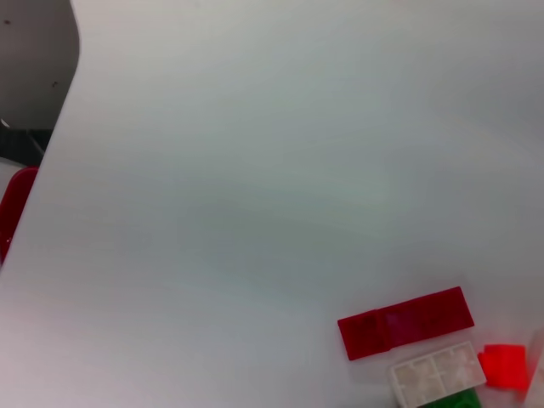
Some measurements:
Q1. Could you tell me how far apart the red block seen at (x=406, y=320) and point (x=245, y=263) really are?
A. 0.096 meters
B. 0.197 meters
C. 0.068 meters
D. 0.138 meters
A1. C

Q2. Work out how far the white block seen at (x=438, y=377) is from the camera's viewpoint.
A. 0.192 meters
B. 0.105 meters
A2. A

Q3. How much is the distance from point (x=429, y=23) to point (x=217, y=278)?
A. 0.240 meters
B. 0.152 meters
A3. B

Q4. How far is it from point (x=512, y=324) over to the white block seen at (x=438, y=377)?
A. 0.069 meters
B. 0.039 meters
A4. B

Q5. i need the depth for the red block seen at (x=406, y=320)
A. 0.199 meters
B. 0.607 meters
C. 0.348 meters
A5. A

